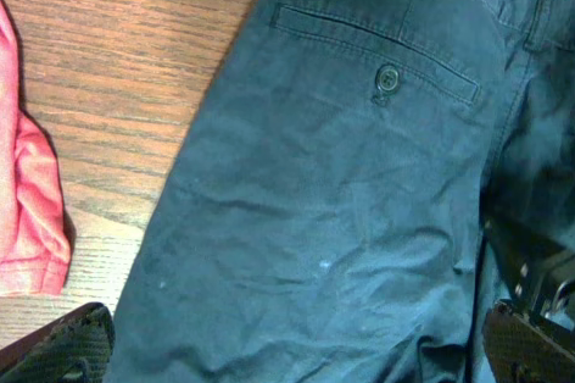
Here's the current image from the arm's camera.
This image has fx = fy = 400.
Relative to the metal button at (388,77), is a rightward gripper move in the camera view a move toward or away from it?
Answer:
Toward.
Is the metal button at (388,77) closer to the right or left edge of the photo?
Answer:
Right.
